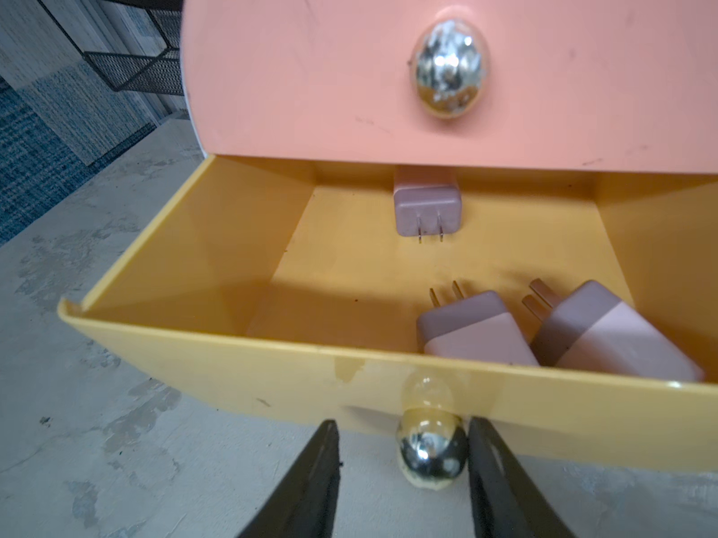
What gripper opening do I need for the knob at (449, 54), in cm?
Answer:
2.1 cm
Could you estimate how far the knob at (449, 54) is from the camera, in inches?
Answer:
3.1 in
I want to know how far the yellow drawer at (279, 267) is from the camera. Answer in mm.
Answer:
194 mm
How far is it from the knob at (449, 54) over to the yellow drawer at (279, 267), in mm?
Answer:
156 mm
